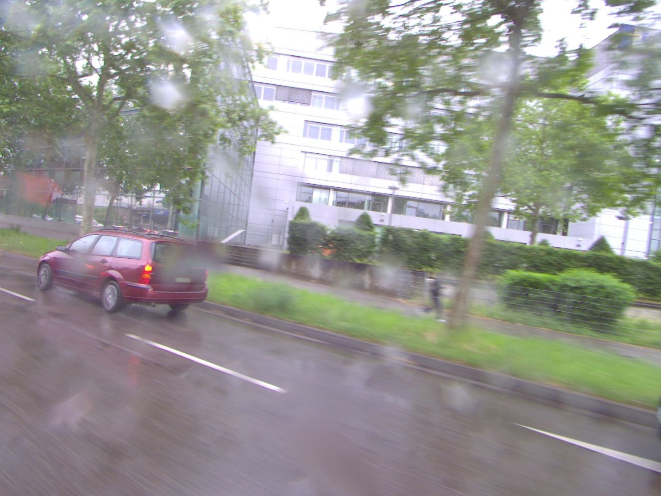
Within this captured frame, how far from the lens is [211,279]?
787 centimetres

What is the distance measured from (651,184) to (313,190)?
44.7 metres

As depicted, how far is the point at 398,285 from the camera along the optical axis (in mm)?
18551

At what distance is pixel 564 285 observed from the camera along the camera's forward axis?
603 inches

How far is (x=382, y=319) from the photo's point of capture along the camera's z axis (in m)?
9.85

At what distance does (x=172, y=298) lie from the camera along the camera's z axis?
7.06 meters

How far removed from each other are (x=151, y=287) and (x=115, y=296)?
0.98 meters

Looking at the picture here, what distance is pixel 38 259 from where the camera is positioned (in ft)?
46.2

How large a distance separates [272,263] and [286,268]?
143 centimetres

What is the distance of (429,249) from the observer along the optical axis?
19.7m

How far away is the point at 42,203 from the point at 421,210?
4821cm

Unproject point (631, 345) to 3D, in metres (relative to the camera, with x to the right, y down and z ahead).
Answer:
(9.44, 2.95, 13.04)

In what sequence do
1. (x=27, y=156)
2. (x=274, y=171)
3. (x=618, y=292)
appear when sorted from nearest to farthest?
1. (x=618, y=292)
2. (x=27, y=156)
3. (x=274, y=171)

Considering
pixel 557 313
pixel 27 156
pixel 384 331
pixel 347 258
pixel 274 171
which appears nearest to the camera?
pixel 384 331

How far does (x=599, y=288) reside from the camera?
14424mm

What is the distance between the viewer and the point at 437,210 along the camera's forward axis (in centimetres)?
5314

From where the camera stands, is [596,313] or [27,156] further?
[27,156]

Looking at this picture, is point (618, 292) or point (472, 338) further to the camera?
point (618, 292)

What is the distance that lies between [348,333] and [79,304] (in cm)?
526

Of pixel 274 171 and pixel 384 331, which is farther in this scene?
pixel 274 171

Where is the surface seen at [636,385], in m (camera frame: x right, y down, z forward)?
(4.76, 2.06, 6.46)

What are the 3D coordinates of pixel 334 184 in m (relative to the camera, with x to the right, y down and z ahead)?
(0.41, -7.51, 50.27)

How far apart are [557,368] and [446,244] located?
42.1 feet
